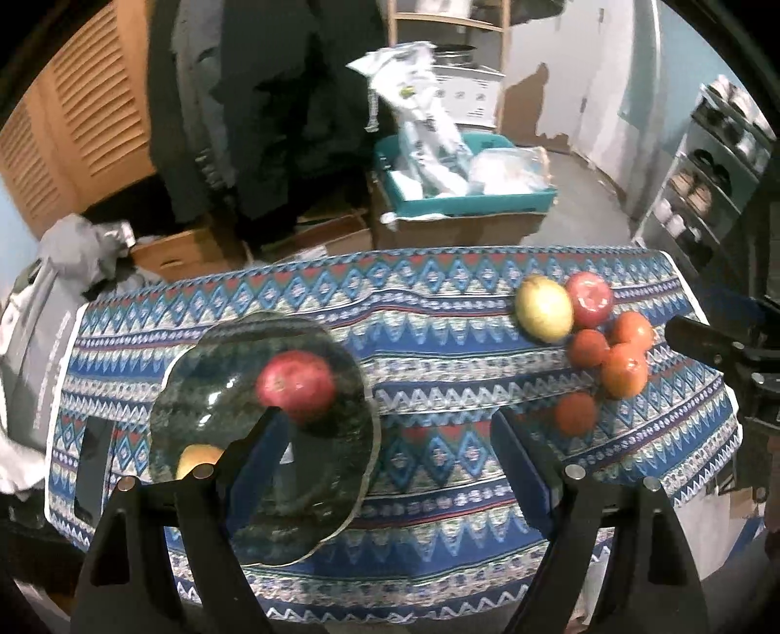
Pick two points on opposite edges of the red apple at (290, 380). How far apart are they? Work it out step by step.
Actual size ≈ 6.8 cm
Endpoints: (263, 367), (334, 401)
Size in the image = √((334 - 263)² + (401 - 367)²) = 79 px
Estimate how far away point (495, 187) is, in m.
0.527
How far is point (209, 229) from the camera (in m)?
0.659
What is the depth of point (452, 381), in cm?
28.6
